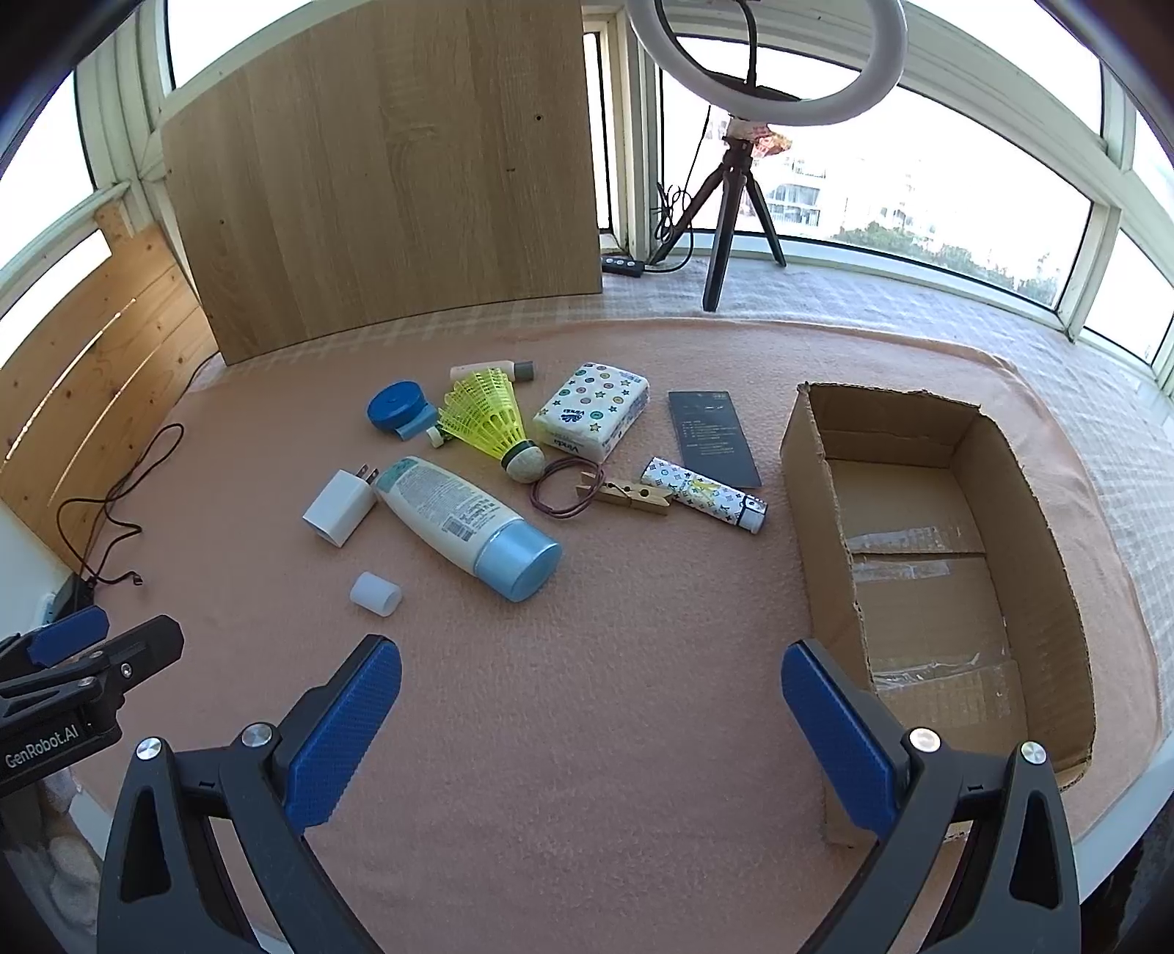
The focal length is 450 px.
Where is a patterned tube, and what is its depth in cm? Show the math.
Position in the image: (690, 488)
Opposite edges: (645, 469), (764, 519)
Size in pixels = sqrt((764 - 645)**2 + (519 - 469)**2) = 129 px
Physical size ~ 8.1 cm
Depth = focal length * physical size / size in pixels = 450 * 8.1 / 129 = 28.3 cm
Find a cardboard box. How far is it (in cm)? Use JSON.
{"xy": [939, 591], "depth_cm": 22.2}
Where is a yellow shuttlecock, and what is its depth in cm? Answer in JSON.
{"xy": [478, 412], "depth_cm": 28.9}
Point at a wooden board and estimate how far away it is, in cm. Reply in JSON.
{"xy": [397, 160], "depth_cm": 33.3}
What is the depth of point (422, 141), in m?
0.323
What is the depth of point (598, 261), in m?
0.432
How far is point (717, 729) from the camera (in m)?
0.201
